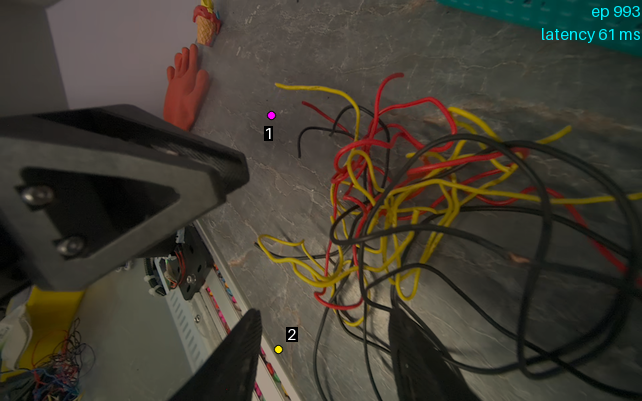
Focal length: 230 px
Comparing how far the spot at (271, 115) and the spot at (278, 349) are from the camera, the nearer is the spot at (278, 349).
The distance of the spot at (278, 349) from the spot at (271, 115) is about 0.257 m.
